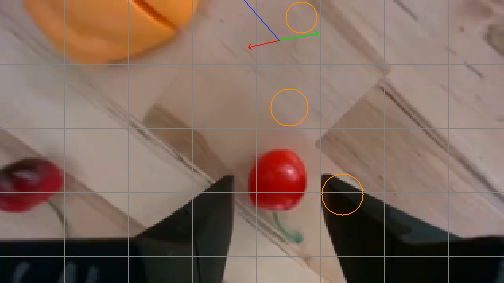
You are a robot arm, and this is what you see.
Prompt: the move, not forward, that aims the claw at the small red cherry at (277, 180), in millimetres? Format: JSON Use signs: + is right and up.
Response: {"right_mm": -3, "up_mm": 7}

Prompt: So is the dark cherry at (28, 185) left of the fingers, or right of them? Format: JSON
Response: {"answer": "left"}

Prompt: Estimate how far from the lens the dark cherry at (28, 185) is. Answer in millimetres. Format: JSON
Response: {"answer_mm": 101}

